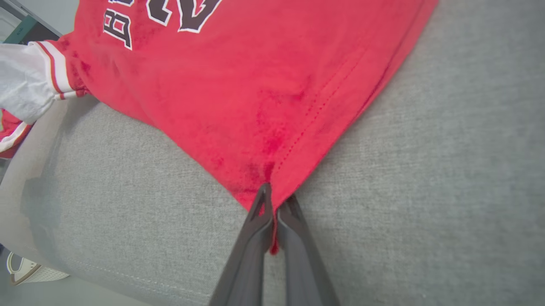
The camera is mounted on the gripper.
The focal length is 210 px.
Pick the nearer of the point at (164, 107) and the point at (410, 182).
The point at (410, 182), by the look of it.
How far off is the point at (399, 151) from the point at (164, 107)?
About 0.135 m apart.
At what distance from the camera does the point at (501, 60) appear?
Around 0.065 m.
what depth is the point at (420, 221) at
Close to 0.069 m.
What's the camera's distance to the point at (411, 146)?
It's 0.074 m away.
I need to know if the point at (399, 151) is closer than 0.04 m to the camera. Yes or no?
no
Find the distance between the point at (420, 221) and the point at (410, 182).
That's roughly 0.013 m.
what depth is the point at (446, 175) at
The point at (446, 175) sits about 0.068 m away.
